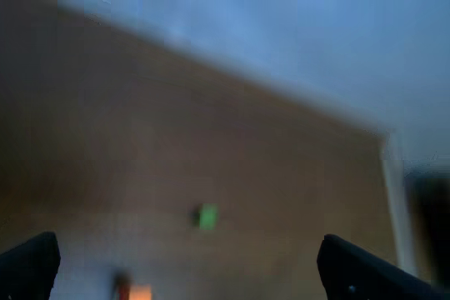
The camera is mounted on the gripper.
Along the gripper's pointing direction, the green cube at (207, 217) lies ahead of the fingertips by 11.6 inches.
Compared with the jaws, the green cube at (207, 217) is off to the right.
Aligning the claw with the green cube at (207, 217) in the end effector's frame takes 0.8 inches right and 9.3 inches down.
